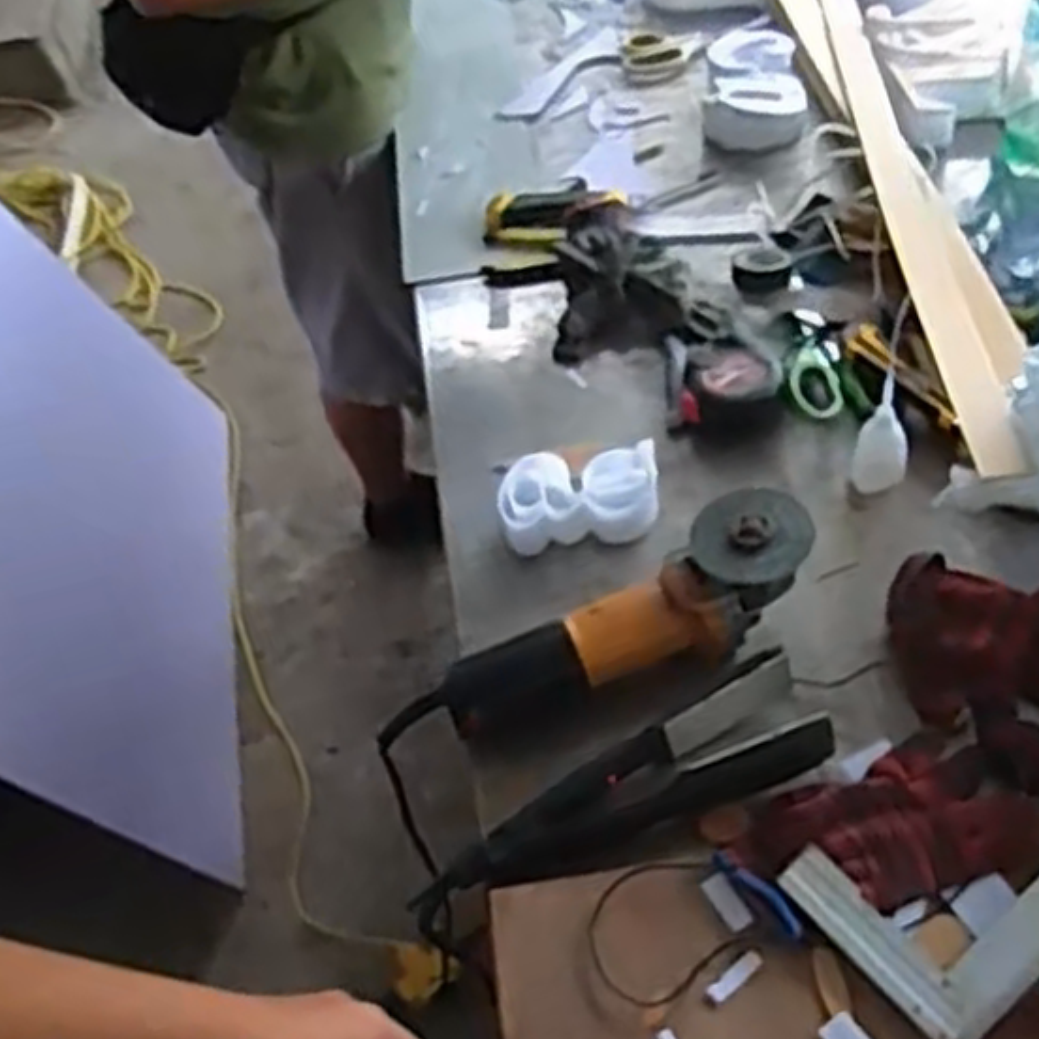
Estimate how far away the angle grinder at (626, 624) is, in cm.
91.9
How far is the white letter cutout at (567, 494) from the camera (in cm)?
102.1
